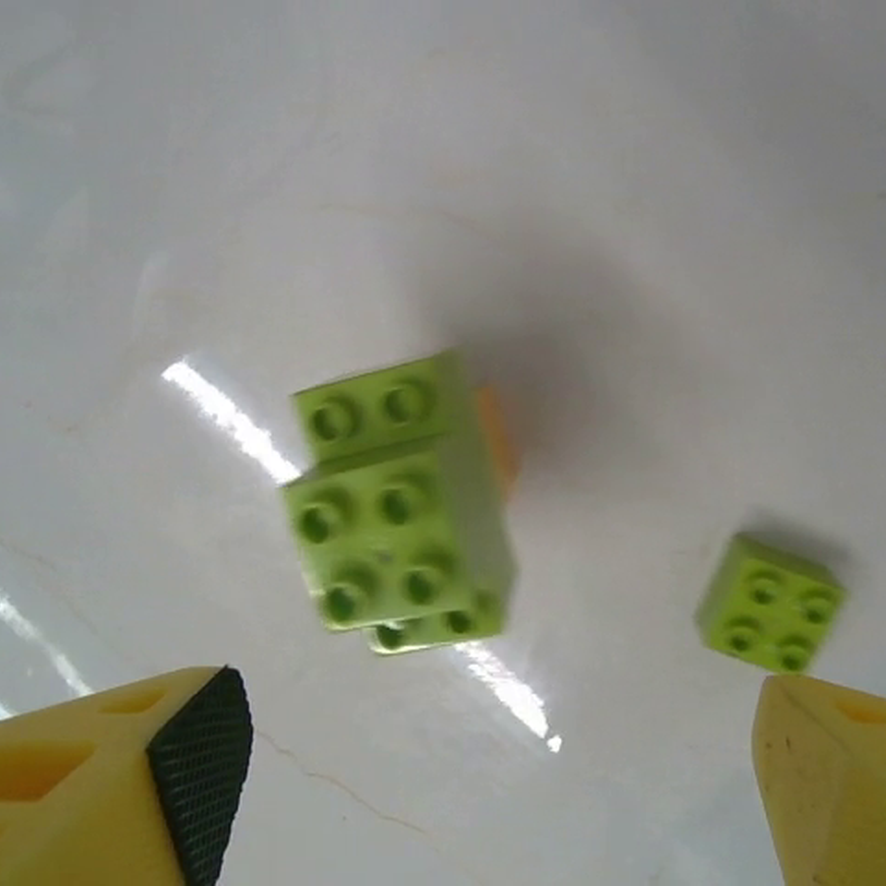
Q: Should the TCP slide left or right to align with the lime-green rectangular brick at 421,397?
A: Left.
Q: up or down in the picture so the gripper points at the lime-green rectangular brick at 421,397
A: Up.
Q: Please tell me the depth of the lime-green rectangular brick at 421,397 as seen from the camera.
A: About 6.0 in.
